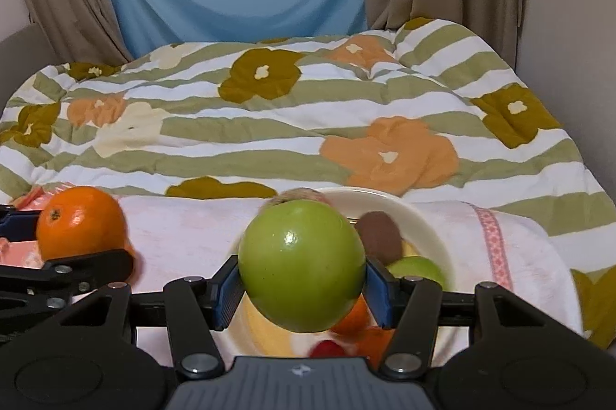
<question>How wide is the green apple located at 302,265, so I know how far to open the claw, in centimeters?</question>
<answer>About 4.8 cm.</answer>
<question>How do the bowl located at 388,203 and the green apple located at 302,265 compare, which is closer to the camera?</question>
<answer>The green apple.</answer>
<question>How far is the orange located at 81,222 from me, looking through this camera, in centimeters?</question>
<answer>About 14.7 cm.</answer>
